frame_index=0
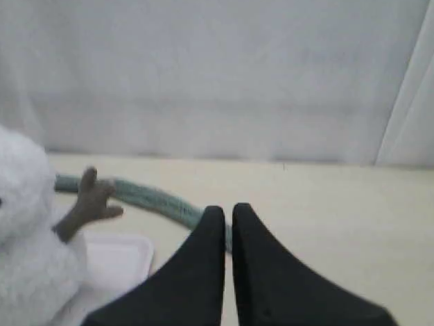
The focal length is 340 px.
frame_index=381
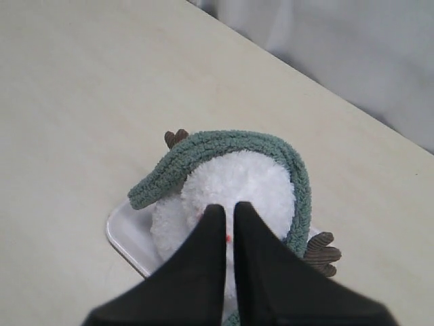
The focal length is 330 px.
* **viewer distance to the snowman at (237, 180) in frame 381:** 0.296 m
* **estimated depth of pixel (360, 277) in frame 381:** 0.456 m
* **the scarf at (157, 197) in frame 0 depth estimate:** 0.578 m
